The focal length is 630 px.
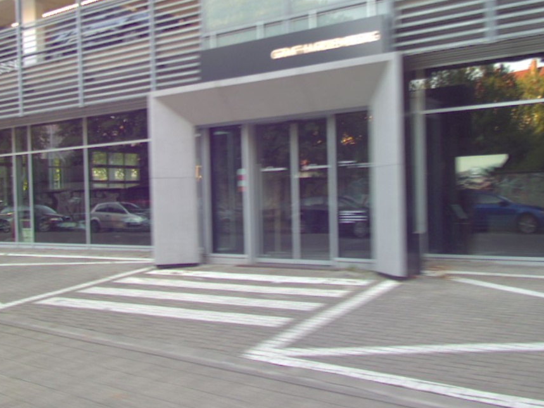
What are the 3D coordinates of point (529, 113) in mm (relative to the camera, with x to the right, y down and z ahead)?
(3776, -1296, 9852)

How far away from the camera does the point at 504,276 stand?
8955 mm

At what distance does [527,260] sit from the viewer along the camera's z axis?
9976 mm

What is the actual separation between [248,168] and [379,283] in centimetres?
337

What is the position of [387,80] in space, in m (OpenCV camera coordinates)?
(1.58, -1.66, 9.02)

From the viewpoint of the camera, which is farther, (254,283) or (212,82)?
(212,82)

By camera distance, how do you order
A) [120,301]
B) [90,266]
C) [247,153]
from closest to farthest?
[120,301]
[247,153]
[90,266]

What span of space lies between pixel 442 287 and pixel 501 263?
2.14 meters

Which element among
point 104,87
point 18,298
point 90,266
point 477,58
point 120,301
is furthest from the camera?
point 104,87

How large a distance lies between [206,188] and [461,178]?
171 inches

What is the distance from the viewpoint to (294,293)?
8525 millimetres

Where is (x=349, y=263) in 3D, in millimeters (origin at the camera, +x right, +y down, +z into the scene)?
(1205, 911, 10154)

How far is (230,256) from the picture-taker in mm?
11256

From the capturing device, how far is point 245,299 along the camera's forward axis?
27.1 feet

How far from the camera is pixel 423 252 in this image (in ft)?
30.6

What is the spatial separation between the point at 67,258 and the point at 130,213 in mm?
1897

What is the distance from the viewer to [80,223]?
16.0m

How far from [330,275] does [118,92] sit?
20.2ft

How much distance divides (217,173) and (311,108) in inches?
97.4

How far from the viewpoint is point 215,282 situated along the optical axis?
9.55 meters

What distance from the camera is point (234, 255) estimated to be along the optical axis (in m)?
11.3

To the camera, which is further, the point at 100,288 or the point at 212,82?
the point at 212,82

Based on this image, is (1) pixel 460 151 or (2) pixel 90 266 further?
(2) pixel 90 266
